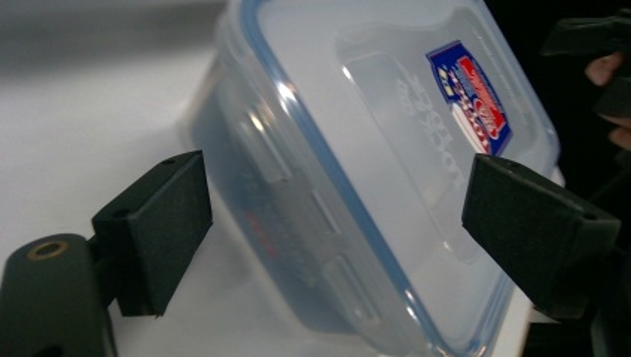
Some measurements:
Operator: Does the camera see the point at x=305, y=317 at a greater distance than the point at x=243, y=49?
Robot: Yep
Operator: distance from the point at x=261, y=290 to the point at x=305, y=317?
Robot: 22 mm
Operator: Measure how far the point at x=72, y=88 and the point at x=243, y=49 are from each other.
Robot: 75 mm
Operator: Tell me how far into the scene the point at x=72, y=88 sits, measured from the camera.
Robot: 111 mm
